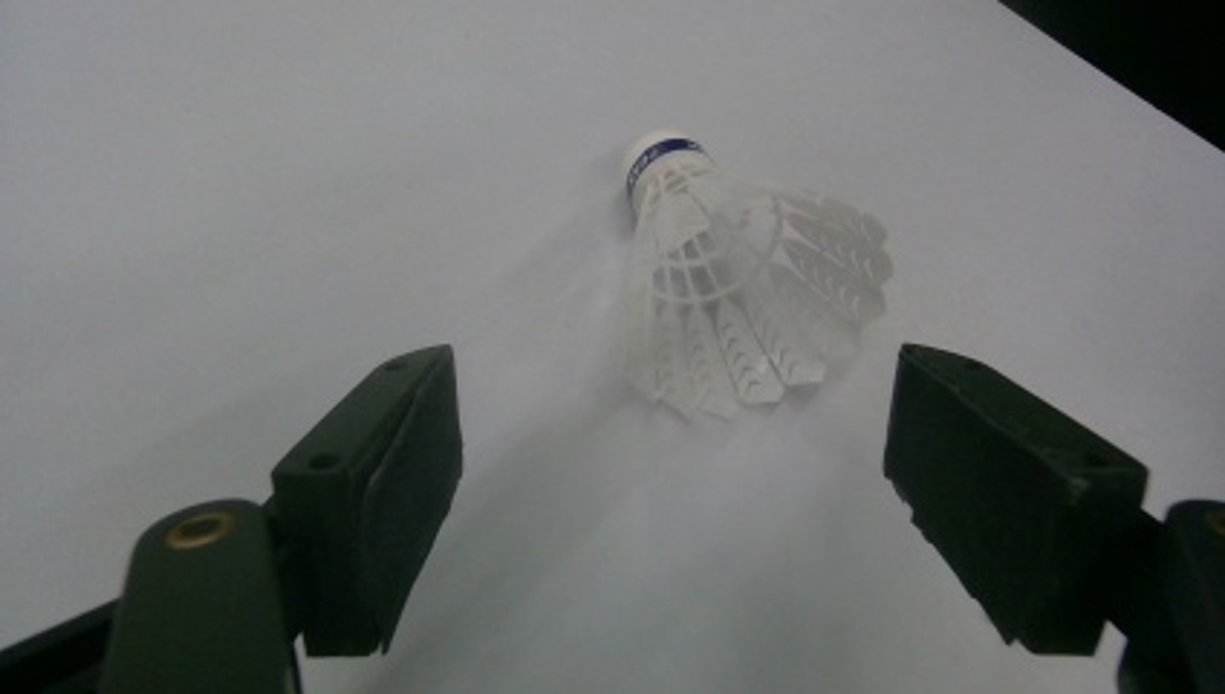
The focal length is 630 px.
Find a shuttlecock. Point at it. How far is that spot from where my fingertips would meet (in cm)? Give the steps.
Where the fingertips would meet: at (666, 388), depth ≈ 11.4 cm
Shuttlecock: at (738, 290), depth ≈ 17.5 cm
Ahead = object depth - fingertip depth = 17.5 - 11.4 = 6.1 cm
Right of the fingertips ≈ 2.5 cm
Down from the fingertips ≈ -2.3 cm
Total distance = sqrt(ahead^2 + right^2 + down^2) = sqrt(6.1^2 + 2.5^2 + (-2.3)^2) = 7.0 cm
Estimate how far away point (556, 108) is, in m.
0.204
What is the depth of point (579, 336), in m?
0.161
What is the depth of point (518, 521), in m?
0.134
